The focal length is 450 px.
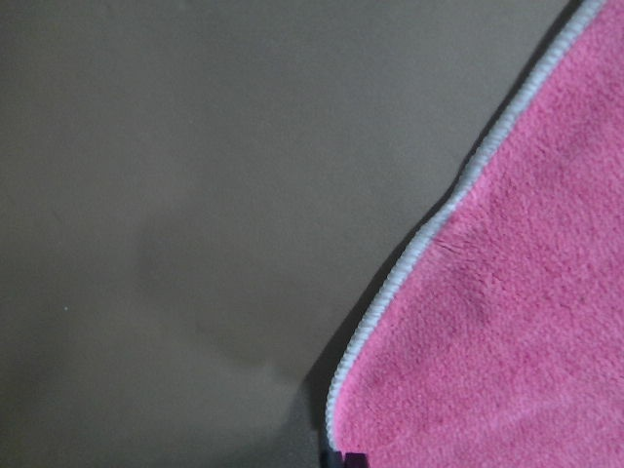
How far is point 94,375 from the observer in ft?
0.59

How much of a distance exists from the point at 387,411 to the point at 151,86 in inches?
6.04

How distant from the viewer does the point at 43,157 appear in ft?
0.57

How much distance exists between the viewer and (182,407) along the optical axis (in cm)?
17.9

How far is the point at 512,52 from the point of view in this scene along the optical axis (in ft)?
0.56

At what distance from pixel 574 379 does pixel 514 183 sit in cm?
7.7

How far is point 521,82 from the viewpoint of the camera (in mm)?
170

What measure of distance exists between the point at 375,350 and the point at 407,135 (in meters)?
0.08

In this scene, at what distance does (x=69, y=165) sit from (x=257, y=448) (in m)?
0.13

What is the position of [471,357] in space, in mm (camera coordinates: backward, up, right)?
(-171, -45, 60)

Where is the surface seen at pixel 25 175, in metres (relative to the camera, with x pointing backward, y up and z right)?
(-0.176, 0.024, -0.111)

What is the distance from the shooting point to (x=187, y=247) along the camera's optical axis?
176 millimetres

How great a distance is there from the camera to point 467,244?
0.558 feet

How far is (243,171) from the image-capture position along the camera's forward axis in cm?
17.4

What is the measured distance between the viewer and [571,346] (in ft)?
0.56

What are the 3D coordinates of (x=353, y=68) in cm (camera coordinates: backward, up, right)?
(-17.1, 6.3, 1.5)

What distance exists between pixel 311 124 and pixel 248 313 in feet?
0.25

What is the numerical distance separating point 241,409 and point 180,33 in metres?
0.15
